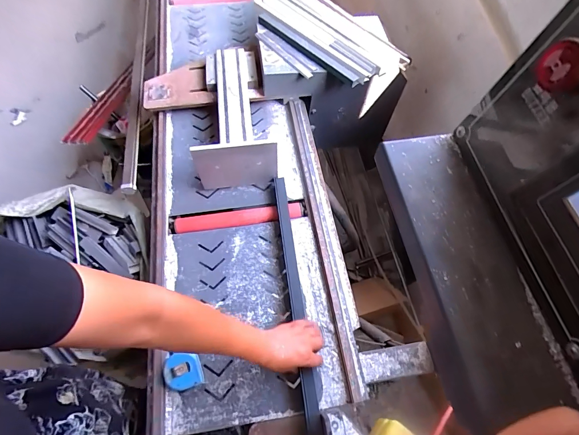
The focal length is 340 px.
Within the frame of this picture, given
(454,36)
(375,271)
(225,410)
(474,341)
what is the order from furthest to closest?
1. (375,271)
2. (454,36)
3. (225,410)
4. (474,341)

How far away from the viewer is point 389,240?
57.90 inches

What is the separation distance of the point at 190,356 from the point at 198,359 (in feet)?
0.058

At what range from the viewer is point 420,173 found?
0.955 ft

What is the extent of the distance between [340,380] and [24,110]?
6.913ft

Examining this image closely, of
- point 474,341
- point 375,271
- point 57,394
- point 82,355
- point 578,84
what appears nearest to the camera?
point 578,84

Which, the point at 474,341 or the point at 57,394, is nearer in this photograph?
the point at 474,341

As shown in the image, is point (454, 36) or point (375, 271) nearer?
point (454, 36)

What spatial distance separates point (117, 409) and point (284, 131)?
737 millimetres

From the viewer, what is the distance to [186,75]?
0.986 meters

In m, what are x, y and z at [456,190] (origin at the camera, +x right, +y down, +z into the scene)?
(0.139, -0.022, 0.281)

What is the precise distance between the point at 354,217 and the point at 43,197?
4.147 feet

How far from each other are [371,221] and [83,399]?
127.9 centimetres

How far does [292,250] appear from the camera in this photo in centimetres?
78.8

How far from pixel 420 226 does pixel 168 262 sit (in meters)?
0.621

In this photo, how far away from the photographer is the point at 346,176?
1.711 metres

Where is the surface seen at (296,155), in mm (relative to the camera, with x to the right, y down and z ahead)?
(19, -165, 897)

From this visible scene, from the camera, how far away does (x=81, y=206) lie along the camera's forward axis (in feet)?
2.868

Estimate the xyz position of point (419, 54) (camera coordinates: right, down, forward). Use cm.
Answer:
(40.9, -51.1, 105.8)

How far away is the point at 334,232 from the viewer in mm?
812

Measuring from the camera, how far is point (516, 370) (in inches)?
8.71

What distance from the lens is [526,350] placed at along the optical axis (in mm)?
226

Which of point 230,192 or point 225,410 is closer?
point 225,410
